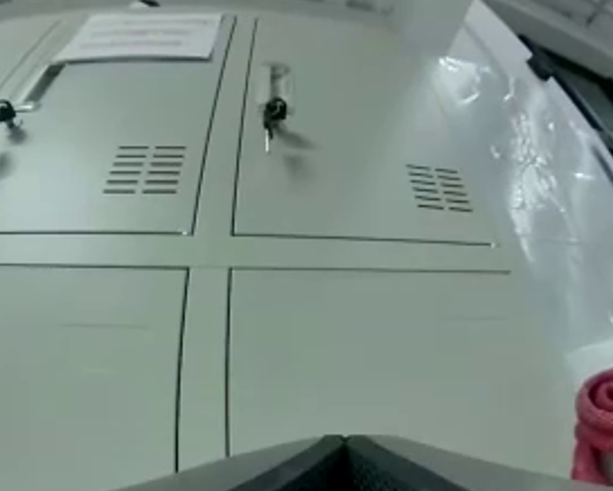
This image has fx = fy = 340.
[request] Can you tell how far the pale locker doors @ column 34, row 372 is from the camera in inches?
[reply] 7.5 inches.
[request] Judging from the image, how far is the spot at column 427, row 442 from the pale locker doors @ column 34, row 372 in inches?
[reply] Just about 10.8 inches.
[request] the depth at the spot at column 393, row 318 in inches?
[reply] The spot at column 393, row 318 sits about 10.0 inches away.
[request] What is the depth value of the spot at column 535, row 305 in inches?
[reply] Roughly 11.0 inches.
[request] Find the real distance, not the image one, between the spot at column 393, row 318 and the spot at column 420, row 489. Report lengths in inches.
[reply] roughly 7.5 inches
